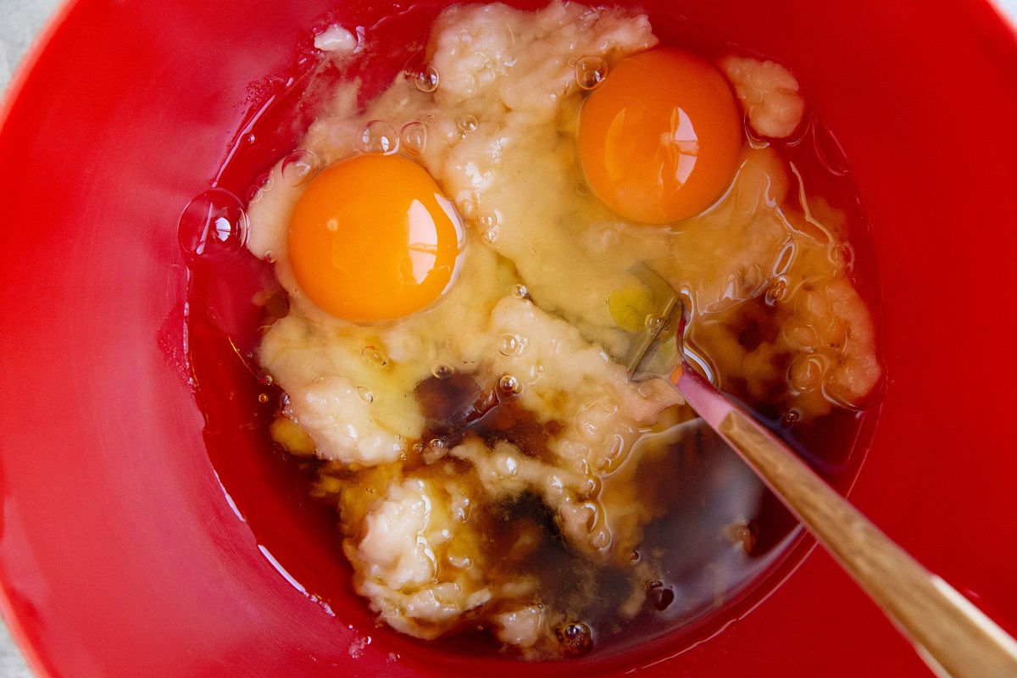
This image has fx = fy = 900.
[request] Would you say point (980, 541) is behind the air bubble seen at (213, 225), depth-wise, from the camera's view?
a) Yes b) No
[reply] b) No
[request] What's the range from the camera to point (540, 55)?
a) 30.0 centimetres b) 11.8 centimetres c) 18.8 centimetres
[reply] c) 18.8 centimetres
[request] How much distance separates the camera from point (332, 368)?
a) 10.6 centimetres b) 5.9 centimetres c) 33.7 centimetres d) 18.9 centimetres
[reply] d) 18.9 centimetres
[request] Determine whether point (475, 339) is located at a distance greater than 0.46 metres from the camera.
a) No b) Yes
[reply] a) No
